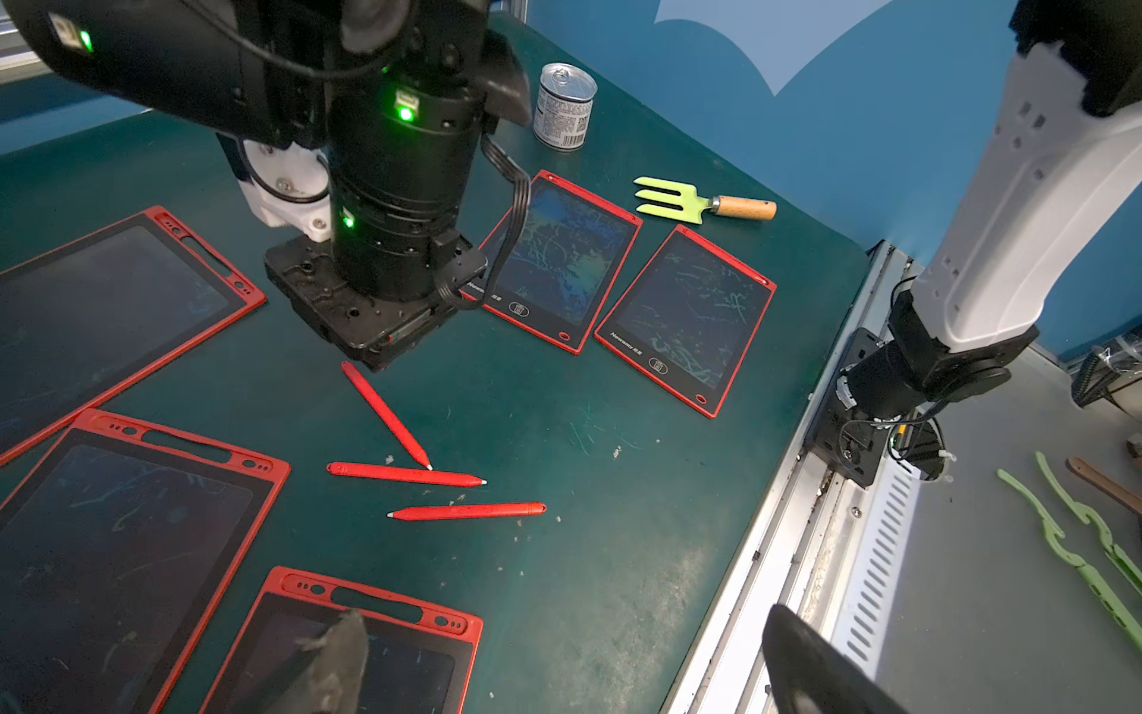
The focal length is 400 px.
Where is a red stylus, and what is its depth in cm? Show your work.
Pixel: (363, 385)
Endpoints: (342, 362), (431, 469)
Span in pixels = √((431 - 342)² + (469 - 362)²) = 139 px
Physical span ≈ 11.5 cm
Depth = focal length · physical span / span in pixels = 400 · 11.5 / 139 = 33.1 cm
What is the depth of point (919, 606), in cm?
34.6
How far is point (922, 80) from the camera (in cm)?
48.3
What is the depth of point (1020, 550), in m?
0.40
